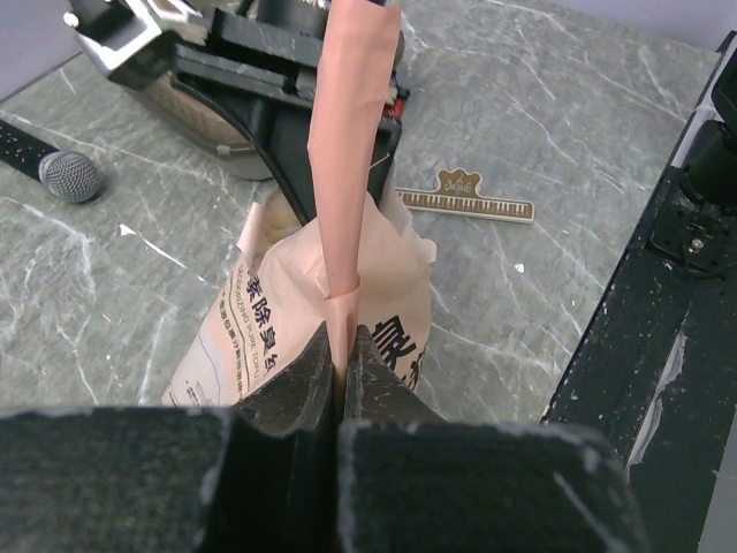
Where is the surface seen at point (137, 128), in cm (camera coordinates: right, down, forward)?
(-27.0, -17.8, 52.6)

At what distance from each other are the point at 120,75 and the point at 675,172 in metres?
0.50

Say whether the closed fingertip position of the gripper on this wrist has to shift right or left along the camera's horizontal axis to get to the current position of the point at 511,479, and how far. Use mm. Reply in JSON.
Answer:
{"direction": "right", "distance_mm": 16}

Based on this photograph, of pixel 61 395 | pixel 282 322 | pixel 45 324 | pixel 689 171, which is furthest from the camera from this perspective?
pixel 689 171

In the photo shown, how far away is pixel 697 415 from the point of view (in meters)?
0.34

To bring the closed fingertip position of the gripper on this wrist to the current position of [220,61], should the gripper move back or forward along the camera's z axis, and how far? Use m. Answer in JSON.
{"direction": "forward", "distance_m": 0.036}

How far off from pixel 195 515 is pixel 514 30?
0.70 meters

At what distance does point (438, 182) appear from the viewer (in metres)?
0.45

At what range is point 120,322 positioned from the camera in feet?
1.31

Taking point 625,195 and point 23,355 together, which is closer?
point 23,355

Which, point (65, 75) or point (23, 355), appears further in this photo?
point (65, 75)

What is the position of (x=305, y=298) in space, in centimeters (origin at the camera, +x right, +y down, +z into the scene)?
(-2.0, 0.6, 14.4)

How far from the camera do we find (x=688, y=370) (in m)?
0.35

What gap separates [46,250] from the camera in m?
0.44

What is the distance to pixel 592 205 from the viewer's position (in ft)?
1.46

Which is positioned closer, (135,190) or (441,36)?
(135,190)

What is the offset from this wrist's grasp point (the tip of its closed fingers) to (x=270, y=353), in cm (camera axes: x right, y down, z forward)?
(-2.9, 0.9, 1.1)

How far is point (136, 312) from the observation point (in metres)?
0.40

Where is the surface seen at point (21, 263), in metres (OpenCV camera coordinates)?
(-0.337, -0.016, 0.435)

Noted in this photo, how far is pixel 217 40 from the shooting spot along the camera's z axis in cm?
18.4

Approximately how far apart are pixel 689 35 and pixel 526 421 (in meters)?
0.59

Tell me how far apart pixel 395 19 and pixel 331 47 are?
0.02 metres

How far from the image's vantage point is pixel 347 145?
109 millimetres

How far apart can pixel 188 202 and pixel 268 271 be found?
0.35 metres

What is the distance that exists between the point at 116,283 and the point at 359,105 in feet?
1.28

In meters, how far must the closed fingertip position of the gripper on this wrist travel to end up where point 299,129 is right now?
0.11

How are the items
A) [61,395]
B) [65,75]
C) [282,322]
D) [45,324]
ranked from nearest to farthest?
1. [282,322]
2. [61,395]
3. [45,324]
4. [65,75]
